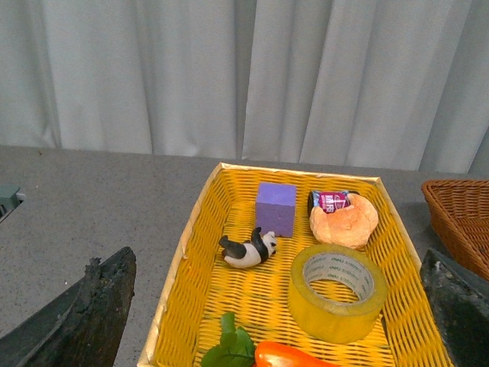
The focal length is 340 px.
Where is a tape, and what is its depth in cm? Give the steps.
Location: (336, 322)
Endpoints: (290, 279), (381, 309)
Size in pixels = √((381 - 290)² + (309 - 279)²) = 96 px
Actual size ≈ 9.9 cm
Distance from the camera = focal length · actual size / size in pixels = 340 · 9.9 / 96 = 35.1 cm
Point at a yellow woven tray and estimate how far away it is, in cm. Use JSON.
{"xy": [405, 357], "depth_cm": 35.3}
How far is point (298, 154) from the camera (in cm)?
72.8
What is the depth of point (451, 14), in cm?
57.7
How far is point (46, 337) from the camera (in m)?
0.064
